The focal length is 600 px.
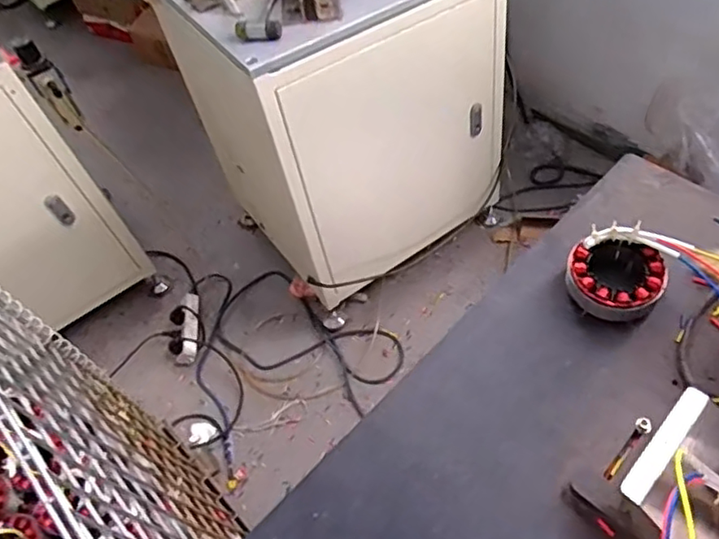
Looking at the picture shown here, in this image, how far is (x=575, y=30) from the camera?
5.530 ft

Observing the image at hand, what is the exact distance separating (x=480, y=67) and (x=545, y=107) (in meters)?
0.743

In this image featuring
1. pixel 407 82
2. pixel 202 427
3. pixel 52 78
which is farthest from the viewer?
pixel 202 427

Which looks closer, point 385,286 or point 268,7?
point 268,7

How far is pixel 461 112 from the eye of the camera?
126.2 cm

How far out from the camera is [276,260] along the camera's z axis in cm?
170.0

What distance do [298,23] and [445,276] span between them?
802mm

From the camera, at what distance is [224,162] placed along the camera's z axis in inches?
59.03

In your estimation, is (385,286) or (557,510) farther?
(385,286)

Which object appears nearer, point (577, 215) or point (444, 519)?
point (444, 519)

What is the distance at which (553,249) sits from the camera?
593 millimetres

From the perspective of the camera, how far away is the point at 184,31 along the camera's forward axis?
116.1 cm

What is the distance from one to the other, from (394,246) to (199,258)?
56.4 cm

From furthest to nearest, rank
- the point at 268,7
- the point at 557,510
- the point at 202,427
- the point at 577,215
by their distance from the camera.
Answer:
the point at 202,427
the point at 268,7
the point at 577,215
the point at 557,510

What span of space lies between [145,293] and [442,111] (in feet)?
3.046

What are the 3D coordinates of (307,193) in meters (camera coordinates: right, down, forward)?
(-0.099, -0.148, 1.187)

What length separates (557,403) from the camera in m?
0.509

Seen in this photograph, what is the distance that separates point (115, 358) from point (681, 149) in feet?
4.607

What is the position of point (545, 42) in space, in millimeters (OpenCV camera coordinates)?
(560, -685, 1741)

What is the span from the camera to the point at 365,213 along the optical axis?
1.316m

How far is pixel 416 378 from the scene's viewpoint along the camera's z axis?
0.538 meters

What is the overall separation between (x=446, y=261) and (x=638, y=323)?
1.058 meters

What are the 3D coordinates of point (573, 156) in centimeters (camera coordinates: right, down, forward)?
(65.1, -34.5, 177.1)
